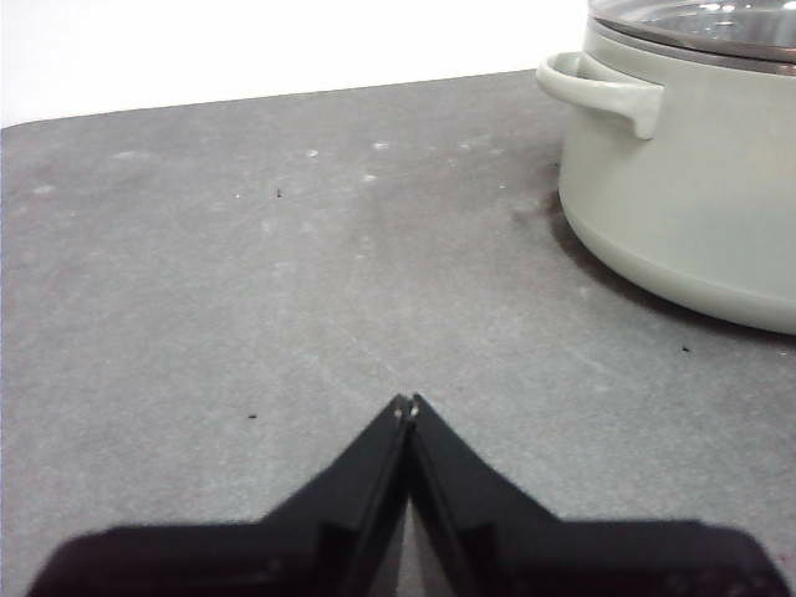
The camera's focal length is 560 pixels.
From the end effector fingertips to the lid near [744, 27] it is 37.3 cm.
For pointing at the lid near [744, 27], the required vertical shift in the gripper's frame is up.
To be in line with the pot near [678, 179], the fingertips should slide 12.5 cm to the right.
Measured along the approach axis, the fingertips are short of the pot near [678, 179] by 15.0 cm.
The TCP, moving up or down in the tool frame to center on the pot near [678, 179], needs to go 3.2 cm up.
